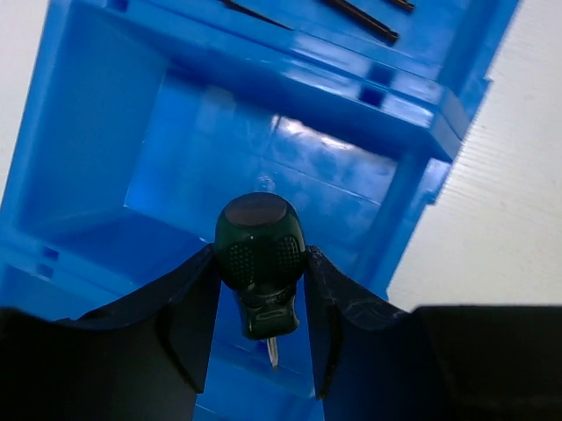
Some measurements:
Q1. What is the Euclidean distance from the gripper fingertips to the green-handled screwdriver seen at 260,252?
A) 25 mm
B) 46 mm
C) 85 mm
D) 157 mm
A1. A)

